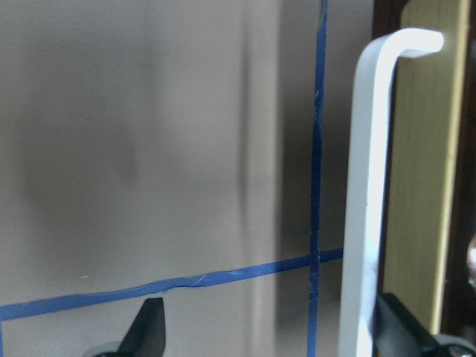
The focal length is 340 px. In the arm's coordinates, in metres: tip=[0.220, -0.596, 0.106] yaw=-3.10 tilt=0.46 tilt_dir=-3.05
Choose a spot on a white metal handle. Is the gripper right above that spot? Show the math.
White metal handle: pixel (407, 42)
Going straight down, the gripper lands at: (193, 246)
Offset right in the picture ~ 0.040 m
Offset up in the picture ~ 0.110 m
Picture right, in the arm's axes = (cos(yaw), sin(yaw)) = (cos(-3.10), sin(-3.10)) = (-0.999, -0.042)
Picture up, in the arm's axes = (-sin(yaw), cos(yaw)) = (0.042, -0.999)
Move = offset right * picture right + offset up * picture up = 0.040 * (-0.999, -0.042) + 0.110 * (0.042, -0.999) = (-0.035, -0.112) m
Goal = tip + move = (0.220, -0.596) + (-0.035, -0.112) = (0.185, -0.708) m
Distance to move = sqrt((-0.035)**2 + (-0.112)**2) = 0.117 m
Lined up (within 0.02 m)? 0.117 >= 0.02, so no
